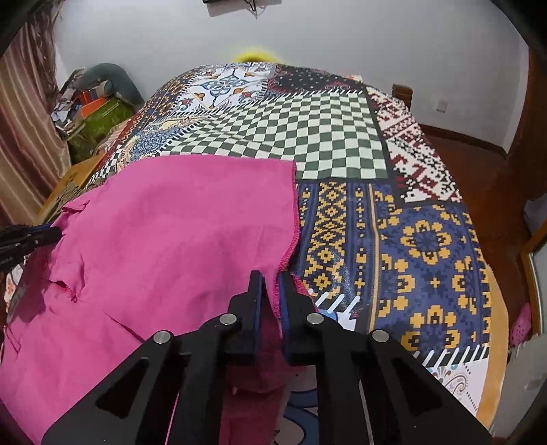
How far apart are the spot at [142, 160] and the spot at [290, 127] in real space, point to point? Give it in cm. 19.9
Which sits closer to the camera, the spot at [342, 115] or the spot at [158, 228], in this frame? spot at [158, 228]
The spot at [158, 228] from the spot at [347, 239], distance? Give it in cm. 15.0
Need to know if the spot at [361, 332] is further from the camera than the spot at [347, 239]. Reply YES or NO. NO
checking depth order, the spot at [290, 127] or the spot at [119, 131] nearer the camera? spot at [290, 127]
